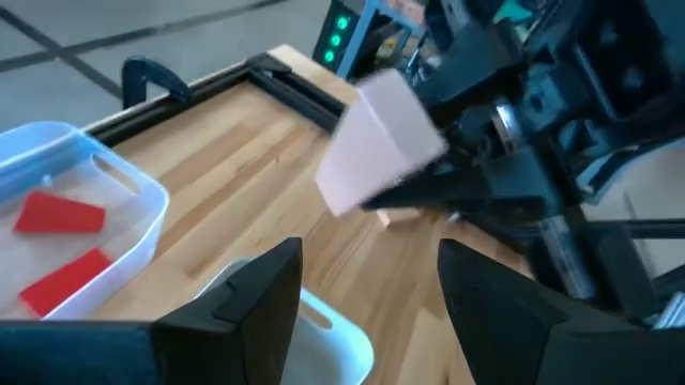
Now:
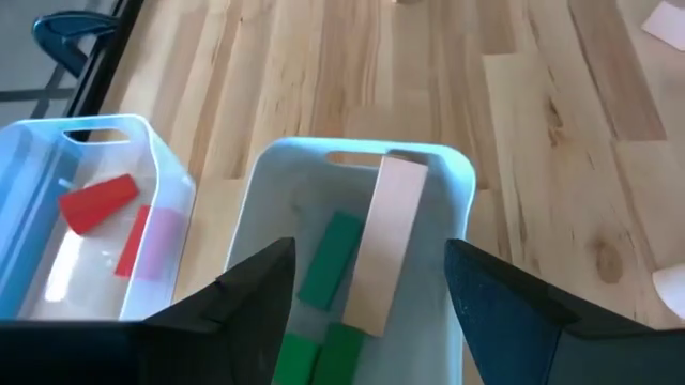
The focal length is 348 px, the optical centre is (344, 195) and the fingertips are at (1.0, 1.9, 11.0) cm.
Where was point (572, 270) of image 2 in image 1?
out of view
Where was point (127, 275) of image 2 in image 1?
[32, 305]
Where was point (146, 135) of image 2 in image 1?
[159, 200]
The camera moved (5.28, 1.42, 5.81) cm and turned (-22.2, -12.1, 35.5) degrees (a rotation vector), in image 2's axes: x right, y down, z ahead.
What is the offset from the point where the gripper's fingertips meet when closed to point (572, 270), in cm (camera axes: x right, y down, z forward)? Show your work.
Match in image 1: out of view, so can't triangulate
Depth by eye ≈ 25.0 cm
Right of the camera = (x - centre x) * depth / focal length = (572 - 344) * 25.0 / 348 = 16.4 cm
Down from the camera = (y - centre y) * depth / focal length = (270 - 195) * 25.0 / 348 = 5.4 cm
From the fingertips = (right, down, depth) - fingertips = (16.4, 5.4, 25.0) - (1.0, 1.9, 11.0) = (15.4, 3.5, 14.0) cm
Between the fingers? no
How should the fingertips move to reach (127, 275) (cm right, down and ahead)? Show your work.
Match in image 1: (32, 305)
Lens distortion: small
Corrected for the turn = (32, 305) rotated by (22.2, 12.1, -35.5) degrees = (222, 274)
Shift in x = 222 - 127 = 95 px
Pixels from centre = 222 - 344 = -122 px
Depth = (focal length * move right - pixels from centre * move ahead) / shift = (348 * 5.28 - (-122) * 5.81) / 95 = (1837.44 - (-708.82)) / 95 = 2546.26 / 95 = 26.8 cm
Right of the camera ≈ -16.9 cm
Down from the camera ≈ 6.2 cm
From the fingertips = (right, down, depth) - fingertips = (-16.9, 6.2, 26.8) - (1.0, 1.9, 11.0) = (-17.9, 4.3, 15.8) cm
Between the fingers? no
